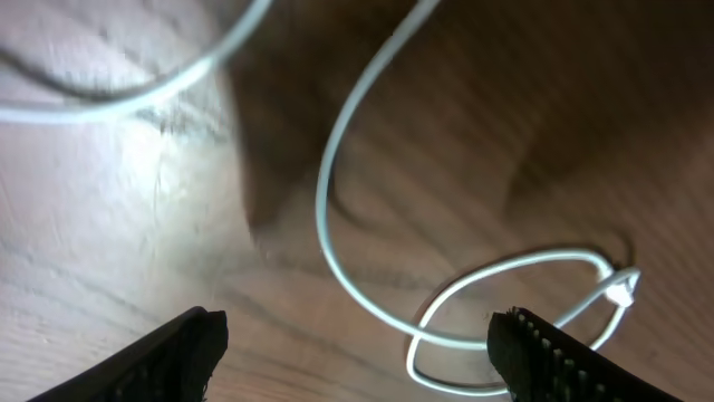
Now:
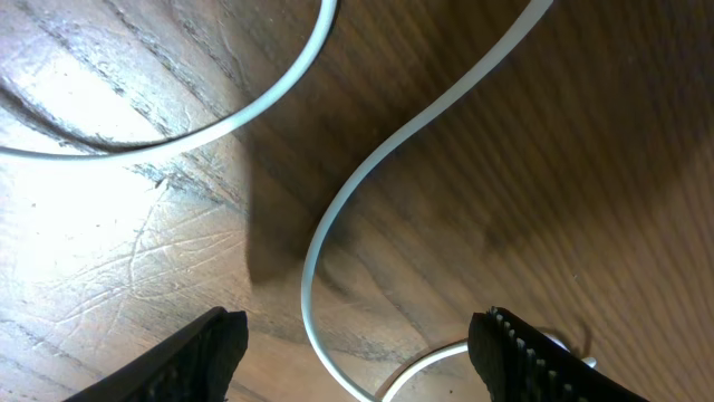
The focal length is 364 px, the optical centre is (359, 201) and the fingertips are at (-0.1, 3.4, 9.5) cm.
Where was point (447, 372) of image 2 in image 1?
[479, 295]
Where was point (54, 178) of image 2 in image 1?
[67, 135]
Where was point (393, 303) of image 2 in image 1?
[414, 229]
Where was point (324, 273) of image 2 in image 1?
[338, 203]
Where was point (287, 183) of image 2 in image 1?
[283, 111]
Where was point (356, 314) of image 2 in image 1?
[378, 244]
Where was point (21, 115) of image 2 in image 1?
[25, 78]
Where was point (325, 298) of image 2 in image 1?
[344, 230]
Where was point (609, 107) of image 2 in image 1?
out of view
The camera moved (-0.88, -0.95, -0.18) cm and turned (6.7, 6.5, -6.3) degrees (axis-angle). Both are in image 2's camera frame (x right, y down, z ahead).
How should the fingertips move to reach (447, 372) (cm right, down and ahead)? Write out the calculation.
In image 1: (479, 295)
Lens distortion: small
With the camera's turn undone = (479, 295) rotated by (-6.7, -6.5, 6.3) degrees = (425, 349)
Disparity in y = 349 - 372 = -23 px
Pixels from centre = 349 - 201 = 148 px
Depth = (focal length * move down - pixels from centre * move ahead) / disparity = (364 * (-0.95) - 148 * (-0.18)) / (-23) = (-345.8 - (-26.64)) / (-23) = -319.16 / (-23) = 13.9 cm
Right of the camera = (x - centre x) * depth / focal length = (447 - 359) * 13.9 / 364 = 3.4 cm
Down from the camera = (y - centre y) * depth / focal length = (372 - 201) * 13.9 / 364 = 6.5 cm
From the fingertips = (right, down, depth) - fingertips = (3.4, 6.5, 13.9) - (-0.1, 3.4, 9.5) = (3.5, 3.1, 4.4) cm
Between the fingers? no
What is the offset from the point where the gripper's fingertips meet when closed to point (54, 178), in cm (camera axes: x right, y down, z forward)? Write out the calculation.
In image 1: (67, 135)
Lens distortion: small
With the camera's turn undone = (67, 135) rotated by (-6.7, -6.5, 6.3) degrees = (7, 137)
Disparity in x = 7 - 54 = -47 px
Pixels from centre = 7 - 359 = -352 px
Depth = (focal length * move right - pixels from centre * move ahead) / disparity = (364 * (-0.88) - (-352) * (-0.18)) / (-47) = (-320.32 - 63.36) / (-47) = -383.68 / (-47) = 8.2 cm
Right of the camera = (x - centre x) * depth / focal length = (54 - 359) * 8.2 / 364 = -6.9 cm
Down from the camera = (y - centre y) * depth / focal length = (178 - 201) * 8.2 / 364 = -0.5 cm
From the fingertips = (right, down, depth) - fingertips = (-6.9, -0.5, 8.2) - (-0.1, 3.4, 9.5) = (-6.8, -3.9, -1.3) cm
Between the fingers? no
